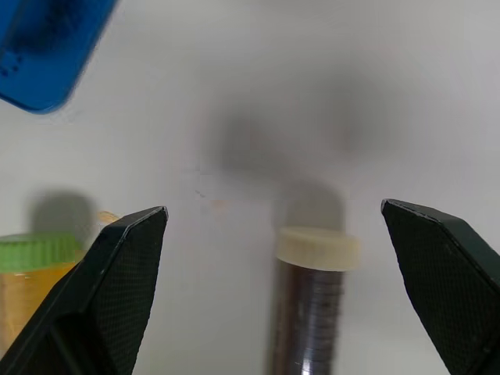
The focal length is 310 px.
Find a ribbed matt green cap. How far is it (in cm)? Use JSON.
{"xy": [25, 253], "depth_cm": 13.5}
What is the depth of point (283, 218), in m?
0.150
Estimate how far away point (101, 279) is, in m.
0.061
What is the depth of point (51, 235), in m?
0.142
